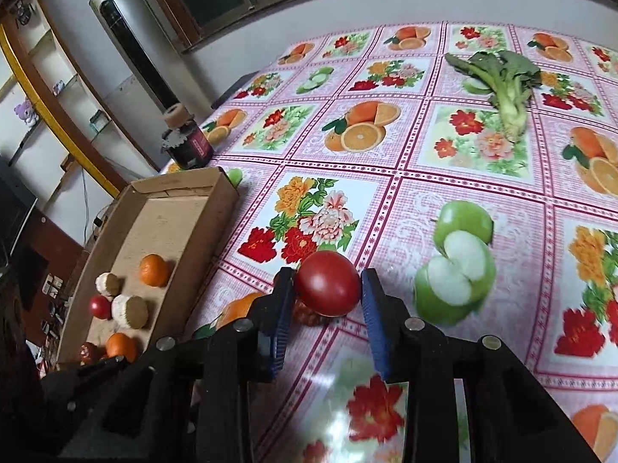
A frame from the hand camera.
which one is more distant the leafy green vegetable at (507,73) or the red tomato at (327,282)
The leafy green vegetable
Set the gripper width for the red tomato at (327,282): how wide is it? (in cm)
Roughly 2.9 cm
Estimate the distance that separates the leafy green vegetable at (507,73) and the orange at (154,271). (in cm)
Roughly 41.7 cm
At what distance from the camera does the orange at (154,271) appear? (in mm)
Roughly 205 mm
